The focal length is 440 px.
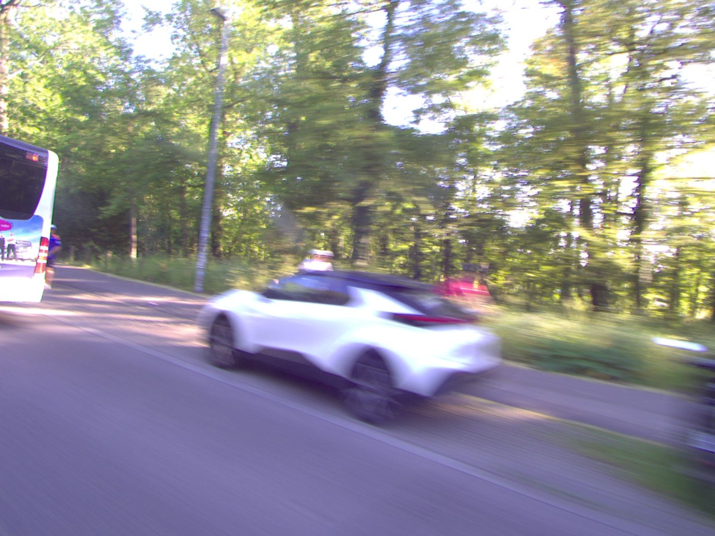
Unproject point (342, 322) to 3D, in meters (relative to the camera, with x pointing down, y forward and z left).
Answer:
(0.60, 5.05, 0.17)

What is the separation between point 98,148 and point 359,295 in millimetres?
16745

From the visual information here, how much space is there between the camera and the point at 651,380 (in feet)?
24.2

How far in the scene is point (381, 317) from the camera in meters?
4.82

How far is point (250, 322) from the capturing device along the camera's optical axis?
5.98 m

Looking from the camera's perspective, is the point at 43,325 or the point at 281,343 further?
the point at 43,325

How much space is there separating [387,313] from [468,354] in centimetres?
98

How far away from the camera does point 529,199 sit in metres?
13.5

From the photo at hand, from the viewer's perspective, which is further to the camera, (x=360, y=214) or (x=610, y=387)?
(x=360, y=214)

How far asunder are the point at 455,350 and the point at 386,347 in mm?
720

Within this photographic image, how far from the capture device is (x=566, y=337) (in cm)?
844

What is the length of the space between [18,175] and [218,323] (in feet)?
11.5

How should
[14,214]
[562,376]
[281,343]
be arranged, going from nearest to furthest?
1. [281,343]
2. [14,214]
3. [562,376]

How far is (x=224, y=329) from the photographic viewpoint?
6.34 meters

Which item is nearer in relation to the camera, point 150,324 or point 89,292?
point 150,324

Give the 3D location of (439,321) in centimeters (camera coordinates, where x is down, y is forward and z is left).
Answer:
(54, 458, -87)

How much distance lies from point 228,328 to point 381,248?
1910 cm

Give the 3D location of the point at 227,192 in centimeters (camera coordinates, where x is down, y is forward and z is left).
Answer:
(-260, 1635, 465)

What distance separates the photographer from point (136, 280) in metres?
17.2

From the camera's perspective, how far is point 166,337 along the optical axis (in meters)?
8.19

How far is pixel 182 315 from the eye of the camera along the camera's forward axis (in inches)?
424

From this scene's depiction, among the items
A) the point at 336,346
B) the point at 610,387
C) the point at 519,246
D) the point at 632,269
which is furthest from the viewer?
the point at 519,246

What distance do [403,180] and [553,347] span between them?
4809 mm
